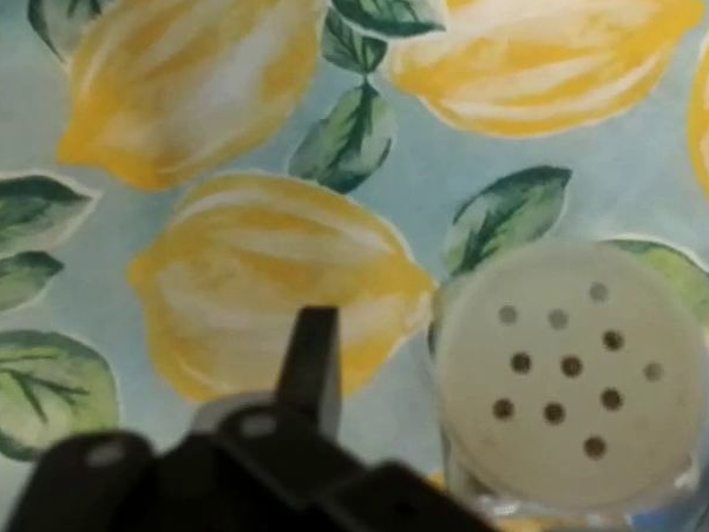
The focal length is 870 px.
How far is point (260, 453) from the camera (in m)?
0.11
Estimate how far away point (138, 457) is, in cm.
10.7
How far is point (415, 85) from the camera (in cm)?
25.2
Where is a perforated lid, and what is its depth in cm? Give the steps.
Position in the image: (569, 343)
Edge pixels: (437, 370), (708, 383)
Apparent span = √((708 - 437)² + (383 - 370)²) = 271 px
Physical span ≈ 3.8 cm
Depth = focal length · physical span / apparent span = 870 · 3.8 / 271 = 12.2 cm
